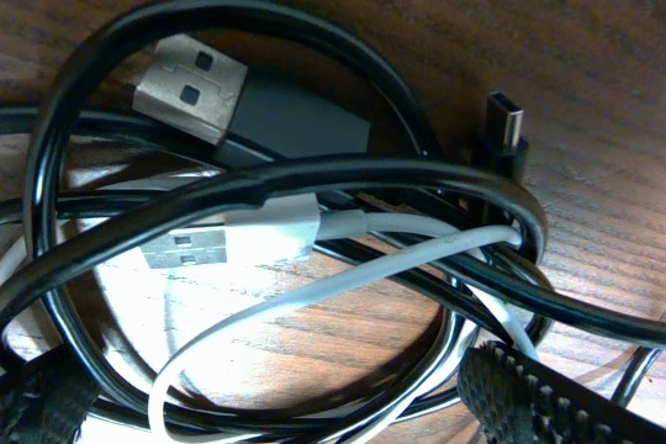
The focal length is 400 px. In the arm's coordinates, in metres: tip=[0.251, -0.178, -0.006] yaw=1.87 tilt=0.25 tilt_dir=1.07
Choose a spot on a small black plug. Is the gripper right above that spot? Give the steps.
Small black plug: at (507, 123)
Spot straight below the gripper: (269, 320)
Offset right in the image ~ 0.046 m
Offset up in the image ~ 0.054 m
Image right, in the arm's axes = (cos(yaw), sin(yaw)) = (cos(1.87), sin(1.87)) = (-0.295, 0.956)
Image up, in the arm's axes = (-sin(yaw), cos(yaw)) = (-0.956, -0.295)
Move = offset right * image right + offset up * image up = 0.046 * (-0.295, 0.956) + 0.054 * (-0.956, -0.295) = (-0.065, 0.028) m
Goal = tip + move = (0.251, -0.178) + (-0.065, 0.028) = (0.186, -0.150) m
Length of the move = sqrt((-0.065)**2 + 0.028**2) = 0.071 m
Lined up (within 0.02 m)? 0.071 >= 0.02, so no
